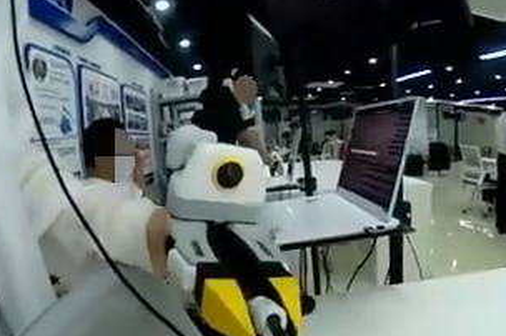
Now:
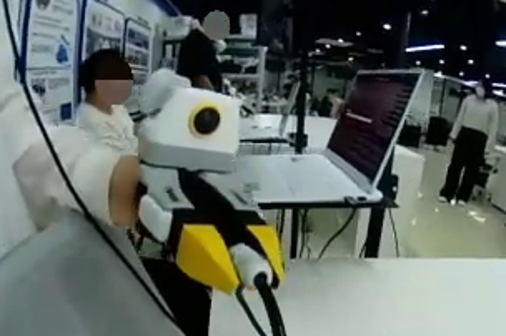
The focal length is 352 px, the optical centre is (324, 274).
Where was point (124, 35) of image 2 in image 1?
[121, 101]
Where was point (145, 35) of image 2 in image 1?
[142, 100]
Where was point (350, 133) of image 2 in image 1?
[358, 169]
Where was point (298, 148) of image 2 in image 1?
[309, 192]
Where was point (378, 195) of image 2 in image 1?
[395, 222]
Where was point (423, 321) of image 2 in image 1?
[455, 334]
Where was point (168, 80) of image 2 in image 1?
[192, 136]
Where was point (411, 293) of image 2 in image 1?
[439, 310]
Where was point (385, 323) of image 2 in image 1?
out of view
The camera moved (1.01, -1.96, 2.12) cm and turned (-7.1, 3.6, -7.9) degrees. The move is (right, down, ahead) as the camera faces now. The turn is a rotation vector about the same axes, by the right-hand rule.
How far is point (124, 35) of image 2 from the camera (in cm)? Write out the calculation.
In image 1: (121, 101)
Lens distortion: too large to triangulate
Estimated depth ≈ 227.6 cm
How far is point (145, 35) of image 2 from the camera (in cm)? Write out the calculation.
In image 1: (142, 100)
Lens distortion: too large to triangulate
Estimated depth ≈ 286.1 cm
